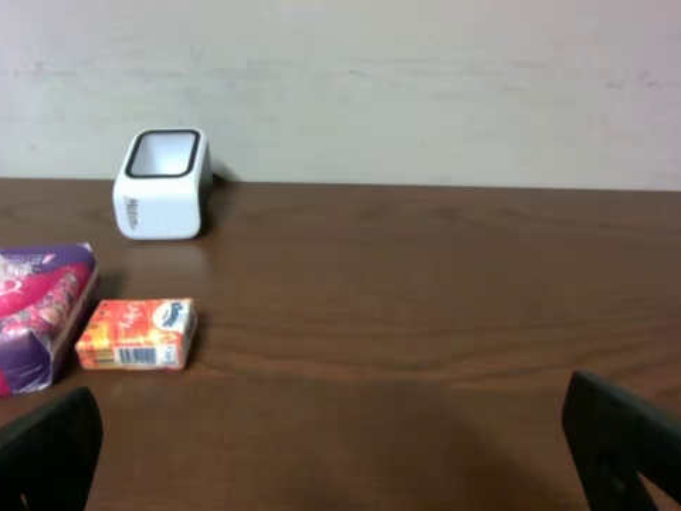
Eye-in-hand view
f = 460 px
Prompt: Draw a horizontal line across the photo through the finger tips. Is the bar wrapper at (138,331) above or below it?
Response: above

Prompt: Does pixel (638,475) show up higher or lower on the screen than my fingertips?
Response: lower

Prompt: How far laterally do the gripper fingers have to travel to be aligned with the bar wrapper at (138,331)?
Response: left by 12.7 cm

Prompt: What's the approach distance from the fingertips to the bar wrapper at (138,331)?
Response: 19.2 cm

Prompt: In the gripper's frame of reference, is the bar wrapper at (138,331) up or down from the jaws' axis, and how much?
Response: down by 10.8 cm

